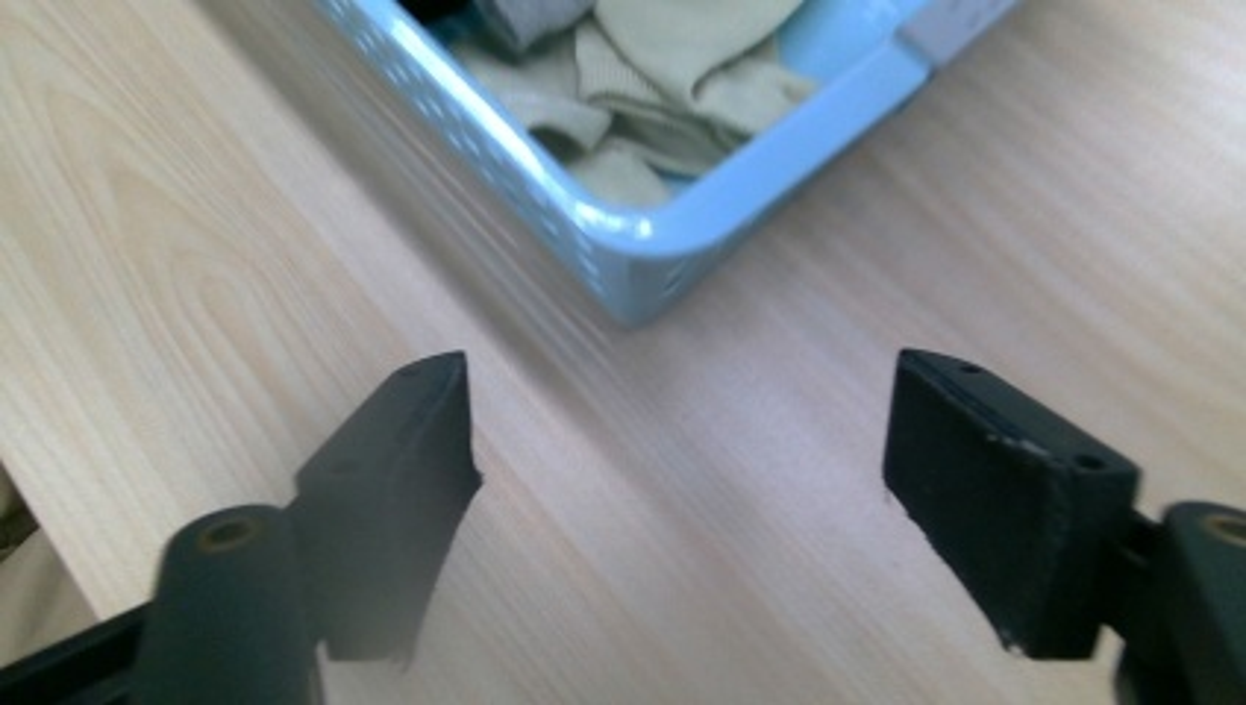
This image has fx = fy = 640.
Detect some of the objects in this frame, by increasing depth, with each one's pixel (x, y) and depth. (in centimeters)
1. blue plastic basket: [868, 57], 11.1 cm
2. beige cloth: [636, 92], 18.0 cm
3. gray cloth: [686, 51], 18.2 cm

